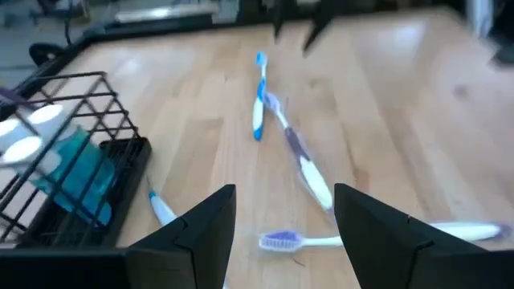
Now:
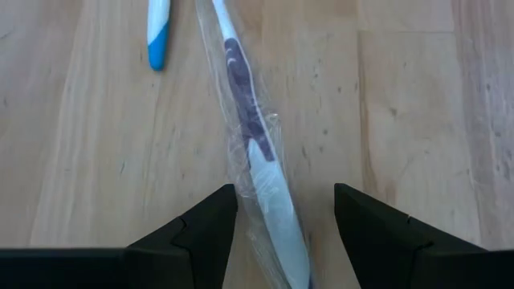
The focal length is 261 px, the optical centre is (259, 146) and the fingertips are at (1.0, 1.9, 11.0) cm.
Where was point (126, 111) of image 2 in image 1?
[244, 157]
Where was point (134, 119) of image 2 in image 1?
[248, 159]
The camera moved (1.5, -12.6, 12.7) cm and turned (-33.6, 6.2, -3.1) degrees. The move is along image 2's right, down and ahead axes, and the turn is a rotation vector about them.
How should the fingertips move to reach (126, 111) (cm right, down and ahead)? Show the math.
In image 1: (244, 157)
Lens distortion: small
Without the rotation = (244, 157) rotated by (33.6, -6.2, 3.1) degrees = (214, -15)
Parallax in y = -15 - 111 = -126 px
Pixels from centre = -15 - 146 = -161 px
Depth = (focal length · move down - pixels from centre · move ahead) / parallax = (261 · (-12.6) - (-161) · 12.7) / (-126) = (-3288.6 - (-2044.7)) / (-126) = -1243.9 / (-126) = 9.9 cm
Right of the camera = (x - centre x) · depth / focal length = (126 - 259) · 9.9 / 261 = -5.0 cm
Down from the camera = (y - centre y) · depth / focal length = (111 - 146) · 9.9 / 261 = -1.3 cm
From the fingertips = (right, down, depth) - fingertips = (-5.0, -1.3, 9.9) - (1.0, 1.9, 11.0) = (-6.0, -3.2, -1.1) cm
Would the fingertips close on that exact spot? no
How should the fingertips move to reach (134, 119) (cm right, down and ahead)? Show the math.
In image 1: (248, 159)
Lens distortion: small
Without the rotation = (248, 159) rotated by (33.6, -6.2, 3.1) degrees = (218, -12)
Parallax in y = -12 - 119 = -131 px
Pixels from centre = -12 - 146 = -158 px
Depth = (focal length · move down - pixels from centre · move ahead) / parallax = (261 · (-12.6) - (-158) · 12.7) / (-131) = (-3288.6 - (-2006.6)) / (-131) = -1282 / (-131) = 9.8 cm
Right of the camera = (x - centre x) · depth / focal length = (134 - 259) · 9.8 / 261 = -4.7 cm
Down from the camera = (y - centre y) · depth / focal length = (119 - 146) · 9.8 / 261 = -1.0 cm
From the fingertips = (right, down, depth) - fingertips = (-4.7, -1.0, 9.8) - (1.0, 1.9, 11.0) = (-5.7, -2.9, -1.2) cm
Would the fingertips close on that exact spot? no
